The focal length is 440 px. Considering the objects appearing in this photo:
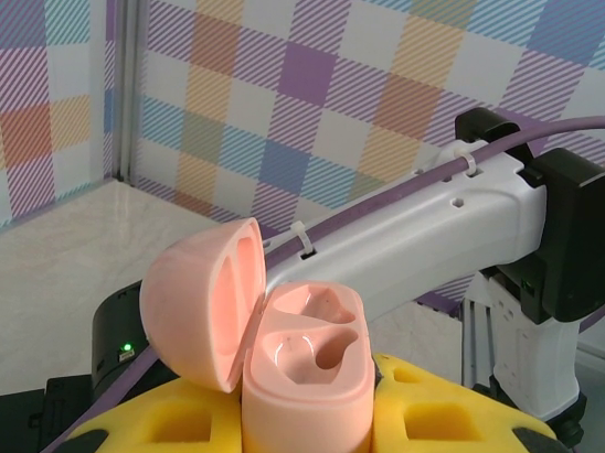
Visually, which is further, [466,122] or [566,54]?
[566,54]

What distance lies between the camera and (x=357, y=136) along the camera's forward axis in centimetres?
74.3

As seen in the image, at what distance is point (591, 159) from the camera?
64.3cm

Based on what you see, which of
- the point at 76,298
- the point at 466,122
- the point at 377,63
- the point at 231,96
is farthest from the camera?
the point at 231,96

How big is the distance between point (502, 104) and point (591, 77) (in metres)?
0.118

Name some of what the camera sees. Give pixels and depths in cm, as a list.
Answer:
- pink charging case (307, 367): 7.5 cm

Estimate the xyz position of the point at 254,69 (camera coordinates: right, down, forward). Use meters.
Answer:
(-0.084, -0.275, 0.754)

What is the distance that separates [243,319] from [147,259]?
64.4 centimetres

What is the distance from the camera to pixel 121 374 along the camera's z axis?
0.600 ft

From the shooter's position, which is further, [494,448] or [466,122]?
[466,122]

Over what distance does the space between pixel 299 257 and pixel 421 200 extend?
67mm

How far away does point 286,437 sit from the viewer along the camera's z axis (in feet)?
0.198

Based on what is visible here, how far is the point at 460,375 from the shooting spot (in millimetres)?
630

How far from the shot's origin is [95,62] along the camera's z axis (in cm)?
75.4

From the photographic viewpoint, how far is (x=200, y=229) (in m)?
0.786

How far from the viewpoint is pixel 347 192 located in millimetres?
793

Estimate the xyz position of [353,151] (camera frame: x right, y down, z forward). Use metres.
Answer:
(0.090, -0.132, 0.757)

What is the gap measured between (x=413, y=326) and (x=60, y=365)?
1.632 feet
